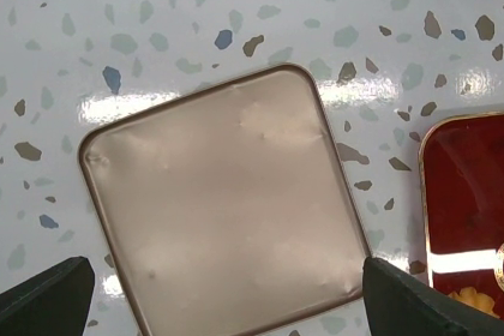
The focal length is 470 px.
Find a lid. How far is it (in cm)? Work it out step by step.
Pixel: (225, 208)
Edges: (112, 251), (344, 173)
Span in the image = √((344 - 112)² + (251 - 173)²) = 245 px
Real span ≈ 18.6 cm
Depth = focal length × real span / span in the image = 470 × 18.6 / 245 = 35.7 cm
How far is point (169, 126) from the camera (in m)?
0.352
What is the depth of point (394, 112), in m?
0.354
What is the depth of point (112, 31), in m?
0.349
